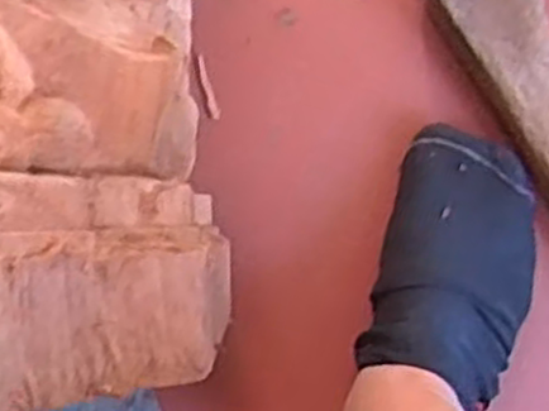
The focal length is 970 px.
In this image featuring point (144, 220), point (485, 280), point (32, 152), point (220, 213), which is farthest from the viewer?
point (220, 213)

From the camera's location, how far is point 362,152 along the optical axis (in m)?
0.544

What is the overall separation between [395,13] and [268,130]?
0.096m

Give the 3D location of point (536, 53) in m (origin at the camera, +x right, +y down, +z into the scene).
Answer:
(0.139, -0.080, 0.513)

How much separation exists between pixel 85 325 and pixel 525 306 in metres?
0.320

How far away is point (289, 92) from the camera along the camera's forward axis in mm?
553

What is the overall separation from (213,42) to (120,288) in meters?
0.283

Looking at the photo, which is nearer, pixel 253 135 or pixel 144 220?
pixel 144 220

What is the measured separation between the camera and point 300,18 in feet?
1.795

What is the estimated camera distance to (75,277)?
0.917 feet

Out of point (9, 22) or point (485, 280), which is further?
point (485, 280)

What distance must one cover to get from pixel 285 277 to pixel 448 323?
0.349 feet

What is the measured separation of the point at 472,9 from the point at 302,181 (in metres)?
0.132

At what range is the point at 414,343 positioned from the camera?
1.617 ft

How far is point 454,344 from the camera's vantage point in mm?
499

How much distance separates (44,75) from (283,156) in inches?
10.77

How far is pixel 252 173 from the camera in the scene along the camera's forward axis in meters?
0.564

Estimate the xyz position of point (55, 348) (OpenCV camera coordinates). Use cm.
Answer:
(-6.1, 4.0, 27.3)

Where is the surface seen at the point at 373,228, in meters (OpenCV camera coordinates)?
(0.056, 0.013, 0.543)

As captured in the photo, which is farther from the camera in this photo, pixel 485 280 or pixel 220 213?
pixel 220 213

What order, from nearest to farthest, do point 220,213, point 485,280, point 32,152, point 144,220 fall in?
1. point 32,152
2. point 144,220
3. point 485,280
4. point 220,213

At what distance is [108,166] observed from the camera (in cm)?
31.8

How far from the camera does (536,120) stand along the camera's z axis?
0.513 meters
